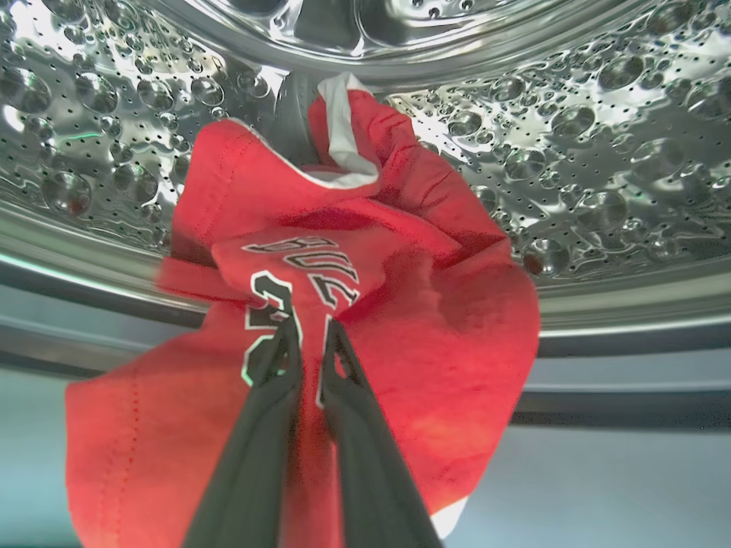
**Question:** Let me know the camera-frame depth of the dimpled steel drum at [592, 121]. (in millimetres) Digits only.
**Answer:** 283

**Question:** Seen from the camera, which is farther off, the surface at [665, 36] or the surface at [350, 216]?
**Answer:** surface at [665, 36]

